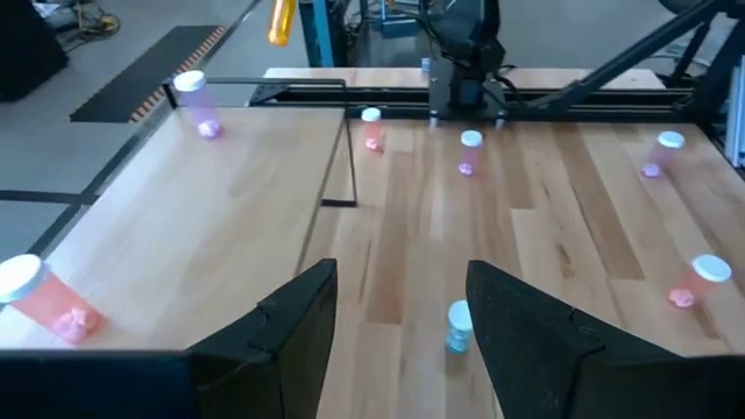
the white-capped pink medicine bottle @ (190, 82) from gripper fingertips = 328 millimeters.
the orange-pink bottle @ (35, 291) z-depth = 205 millimeters.
up-down alignment to the orange-pink bottle @ (35, 291), tool frame = Down 55 millimeters.
